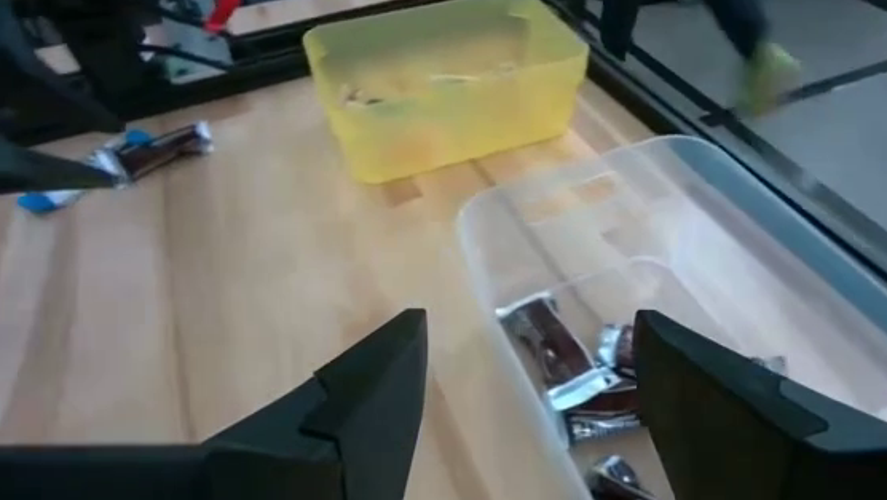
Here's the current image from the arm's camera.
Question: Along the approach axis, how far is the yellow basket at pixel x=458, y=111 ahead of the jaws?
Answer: 263 mm

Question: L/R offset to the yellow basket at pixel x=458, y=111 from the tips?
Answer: left: 34 mm

